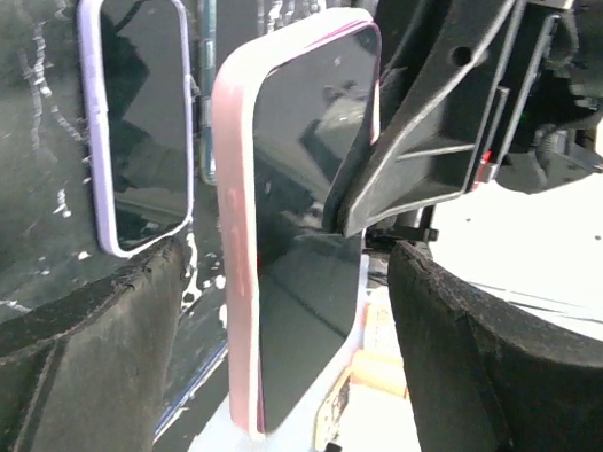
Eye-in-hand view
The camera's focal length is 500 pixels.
Which way must you shift to be aligned with the lavender-edged phone located at <130, 21>: left or right?
Answer: left
Can you tell me the distance from the gripper's fingers to the pink phone case located at <281, 45>?
Answer: 57 millimeters
